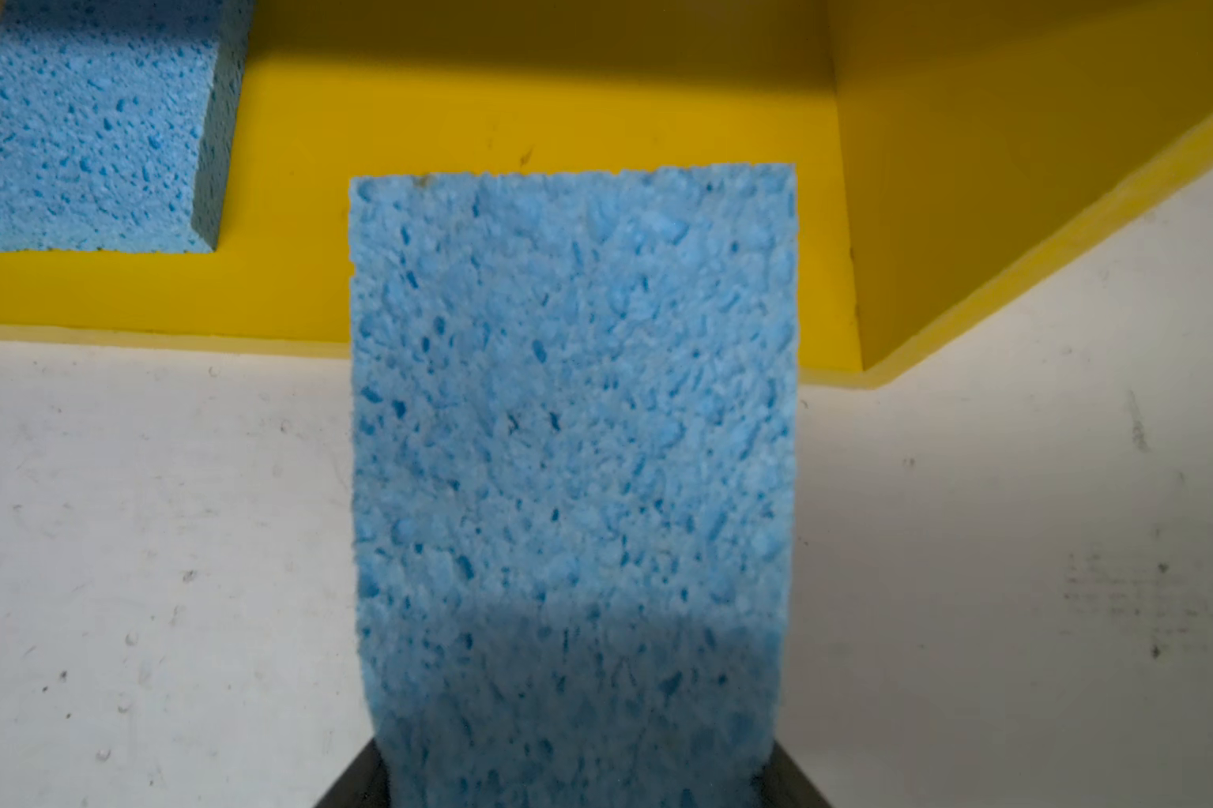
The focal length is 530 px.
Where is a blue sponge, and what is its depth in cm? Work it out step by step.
Position in the image: (578, 313)
Endpoints: (356, 549), (789, 549)
Apparent span = 789 − 356 = 433 px
Physical span ≈ 7.0 cm
Depth = focal length × physical span / apparent span = 530 × 7.0 / 433 = 8.6 cm
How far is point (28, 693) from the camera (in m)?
0.154
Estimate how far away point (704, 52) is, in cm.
20.2
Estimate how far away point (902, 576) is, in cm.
16.9
